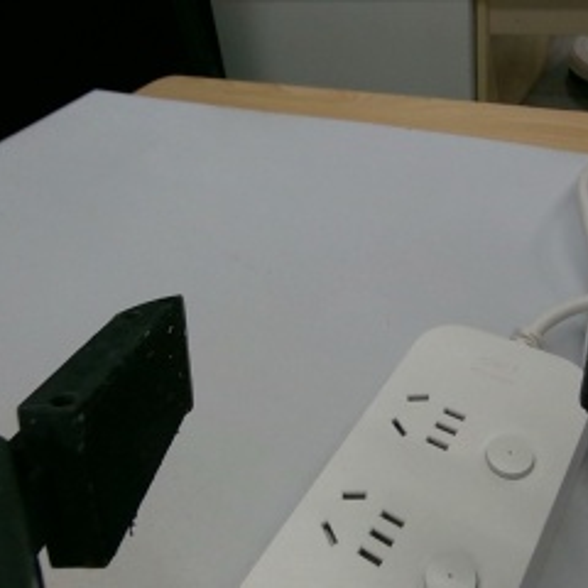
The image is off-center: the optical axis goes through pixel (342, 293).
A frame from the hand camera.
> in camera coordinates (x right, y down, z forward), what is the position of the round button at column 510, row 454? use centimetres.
(5.3, 5.0, 16.6)
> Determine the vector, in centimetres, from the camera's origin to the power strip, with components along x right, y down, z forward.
(2.6, 6.5, 15.9)
